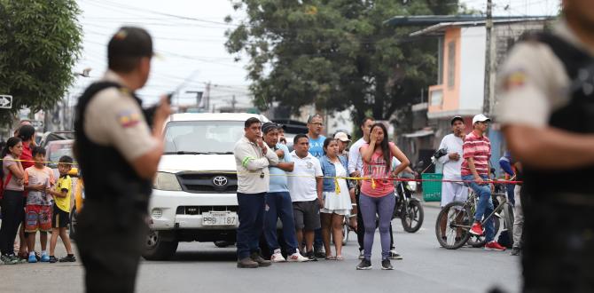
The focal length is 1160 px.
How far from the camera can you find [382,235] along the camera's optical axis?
544 inches

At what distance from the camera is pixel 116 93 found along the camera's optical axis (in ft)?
16.3

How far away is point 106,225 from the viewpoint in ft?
16.3

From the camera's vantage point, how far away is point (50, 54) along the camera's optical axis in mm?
32250

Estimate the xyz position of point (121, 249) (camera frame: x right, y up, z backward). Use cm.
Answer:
(-75, -44, -496)

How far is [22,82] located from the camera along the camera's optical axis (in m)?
32.2

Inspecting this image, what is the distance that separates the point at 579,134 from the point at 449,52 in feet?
163

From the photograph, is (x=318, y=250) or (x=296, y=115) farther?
(x=296, y=115)

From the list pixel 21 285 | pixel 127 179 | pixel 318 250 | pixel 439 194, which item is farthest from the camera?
pixel 439 194

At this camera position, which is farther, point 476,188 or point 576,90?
point 476,188

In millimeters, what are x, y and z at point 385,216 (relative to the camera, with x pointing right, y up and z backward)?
(1050, -828, -13844)

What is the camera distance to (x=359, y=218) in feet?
50.2

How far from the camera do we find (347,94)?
195ft

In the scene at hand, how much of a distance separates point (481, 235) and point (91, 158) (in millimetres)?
12650

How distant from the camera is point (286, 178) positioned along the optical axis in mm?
15258

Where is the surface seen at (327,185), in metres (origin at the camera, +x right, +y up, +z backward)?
(0.42, -0.53, -15.98)

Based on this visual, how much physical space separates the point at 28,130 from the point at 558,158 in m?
12.6

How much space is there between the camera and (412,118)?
6341 cm

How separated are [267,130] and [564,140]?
1146cm

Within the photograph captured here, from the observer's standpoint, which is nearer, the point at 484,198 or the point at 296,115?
the point at 484,198

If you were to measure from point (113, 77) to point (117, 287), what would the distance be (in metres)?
0.92

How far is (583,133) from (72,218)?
53.7 feet

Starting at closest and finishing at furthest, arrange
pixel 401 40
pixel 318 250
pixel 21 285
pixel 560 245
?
pixel 560 245 < pixel 21 285 < pixel 318 250 < pixel 401 40
